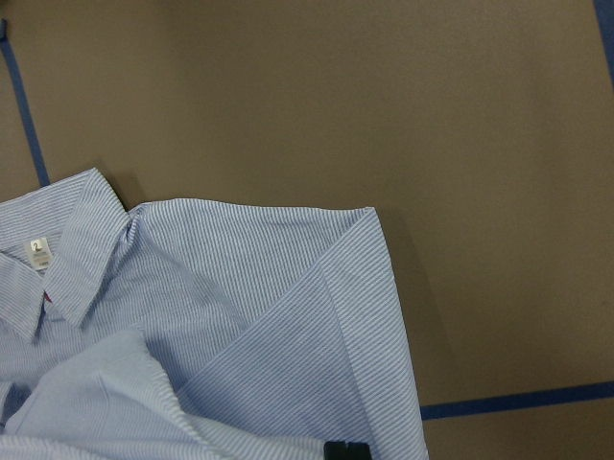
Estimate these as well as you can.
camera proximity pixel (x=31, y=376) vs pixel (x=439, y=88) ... pixel (x=439, y=88)
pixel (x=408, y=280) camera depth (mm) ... 288
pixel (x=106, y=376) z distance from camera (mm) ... 253
